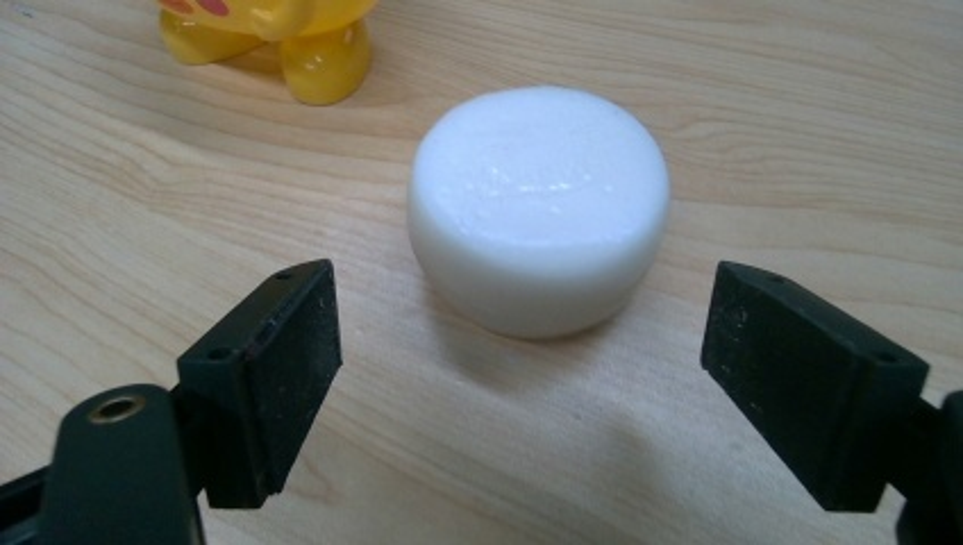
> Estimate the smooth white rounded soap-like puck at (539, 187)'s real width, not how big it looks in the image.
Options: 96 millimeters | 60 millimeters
60 millimeters
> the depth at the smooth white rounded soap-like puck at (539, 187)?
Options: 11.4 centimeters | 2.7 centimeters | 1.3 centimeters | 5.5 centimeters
11.4 centimeters
